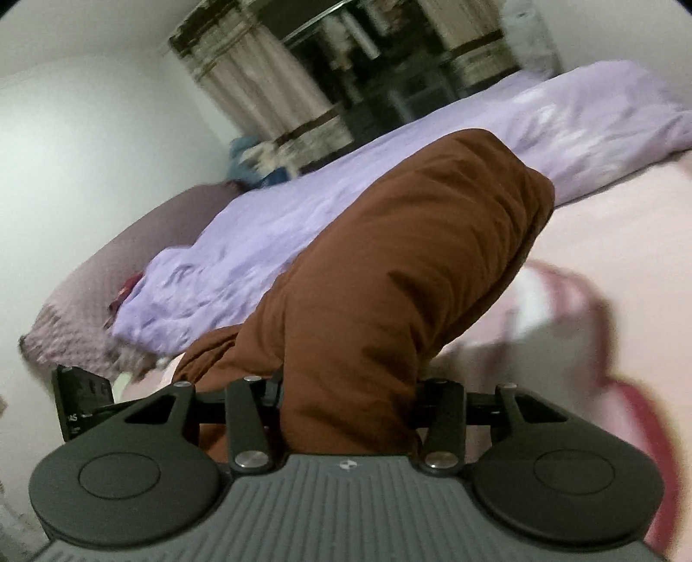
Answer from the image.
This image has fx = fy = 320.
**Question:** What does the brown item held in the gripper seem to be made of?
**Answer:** It seems to be made of soft, smooth fabric.

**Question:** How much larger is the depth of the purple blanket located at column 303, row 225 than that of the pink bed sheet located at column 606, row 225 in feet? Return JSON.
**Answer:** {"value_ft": 1.8}

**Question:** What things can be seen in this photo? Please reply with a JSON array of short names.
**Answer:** ["brown cloth", "black gripper", "purple blanket", "pink bed sheet", "pillow", "curtains", "window", "white wall"]

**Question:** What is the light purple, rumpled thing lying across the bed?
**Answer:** It is a purple blanket or quilt.

